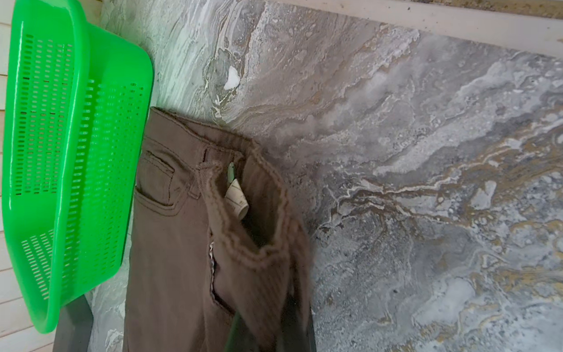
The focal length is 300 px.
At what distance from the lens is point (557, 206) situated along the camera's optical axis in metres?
0.152

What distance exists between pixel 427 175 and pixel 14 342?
80.7 cm

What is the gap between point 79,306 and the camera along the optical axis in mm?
505

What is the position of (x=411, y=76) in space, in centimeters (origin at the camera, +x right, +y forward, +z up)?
(7.7, 18.0, 5.7)

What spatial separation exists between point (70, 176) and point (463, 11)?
0.340 m

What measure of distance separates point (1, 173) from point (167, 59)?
355 mm

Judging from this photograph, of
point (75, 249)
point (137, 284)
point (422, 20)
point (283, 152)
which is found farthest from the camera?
point (137, 284)

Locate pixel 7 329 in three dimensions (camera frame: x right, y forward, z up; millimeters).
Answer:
(-529, 574, -274)

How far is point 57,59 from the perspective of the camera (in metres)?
0.416

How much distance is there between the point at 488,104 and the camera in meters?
0.161

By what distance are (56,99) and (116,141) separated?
0.721 ft

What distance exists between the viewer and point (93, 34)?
0.269 m

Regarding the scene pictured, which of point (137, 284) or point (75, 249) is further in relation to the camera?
point (137, 284)

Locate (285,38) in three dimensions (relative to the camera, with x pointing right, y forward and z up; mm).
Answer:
(2, 228, 103)

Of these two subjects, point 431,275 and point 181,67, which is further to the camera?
point 181,67

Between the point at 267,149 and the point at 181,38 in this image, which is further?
the point at 181,38

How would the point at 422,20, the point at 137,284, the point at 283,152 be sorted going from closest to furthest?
the point at 422,20, the point at 283,152, the point at 137,284

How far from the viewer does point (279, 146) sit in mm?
243

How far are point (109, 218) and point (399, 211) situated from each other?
1.097 ft

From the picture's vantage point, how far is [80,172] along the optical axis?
0.984ft

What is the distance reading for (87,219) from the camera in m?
0.335

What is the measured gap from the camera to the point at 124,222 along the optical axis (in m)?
0.393

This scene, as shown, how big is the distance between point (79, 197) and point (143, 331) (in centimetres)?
18.9
